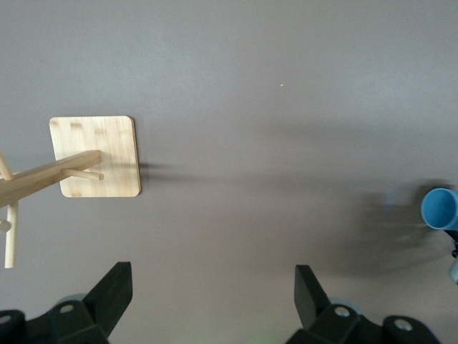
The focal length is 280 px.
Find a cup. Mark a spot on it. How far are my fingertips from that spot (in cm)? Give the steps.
Where the fingertips would meet: pixel (213, 280), depth ≈ 16.4 cm
Cup: pixel (439, 208), depth ≈ 53.1 cm
Forward = object depth - fingertip depth = 53.1 - 16.4 = 36.7 cm
Right of the fingertips ≈ 41.2 cm
Down from the fingertips ≈ 0.2 cm
Distance = √(forward² + right² + down²) = √(36.7² + 41.2² + 0.2²) = 55.2 cm
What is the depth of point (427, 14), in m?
0.475
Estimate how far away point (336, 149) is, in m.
0.540
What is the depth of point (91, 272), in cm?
62.5
